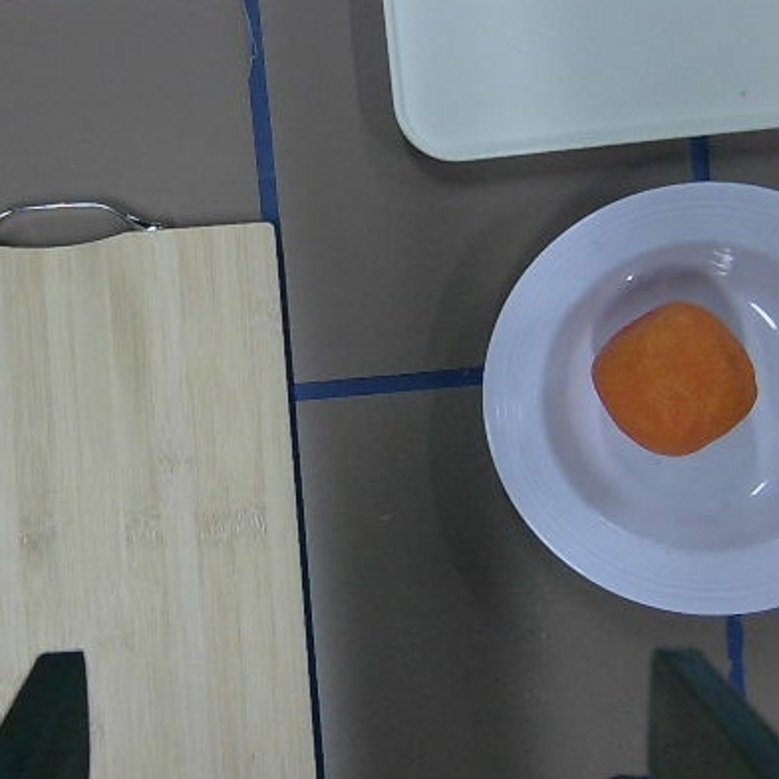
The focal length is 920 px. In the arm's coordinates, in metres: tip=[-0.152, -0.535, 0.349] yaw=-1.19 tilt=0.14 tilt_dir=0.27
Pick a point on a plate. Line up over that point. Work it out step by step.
Plate: at (742, 527)
Spot straight below the gripper: (308, 465)
Offset right in the image ~ 0.237 m
Offset up in the image ~ -0.038 m
Image right, in the arm's axes = (cos(yaw), sin(yaw)) = (cos(-1.19), sin(-1.19)) = (0.372, -0.928)
Image up, in the arm's axes = (-sin(yaw), cos(yaw)) = (0.928, 0.372)
Move = offset right * image right + offset up * image up = 0.237 * (0.372, -0.928) + (-0.038) * (0.928, 0.372) = (0.053, -0.234) m
New position = tip + move = (-0.152, -0.535) + (0.053, -0.234) = (-0.099, -0.769) m
Distance to move = sqrt(0.053**2 + (-0.234)**2) = 0.240 m
Lined up before moving (within 0.02 m)? 0.240 >= 0.02, so no
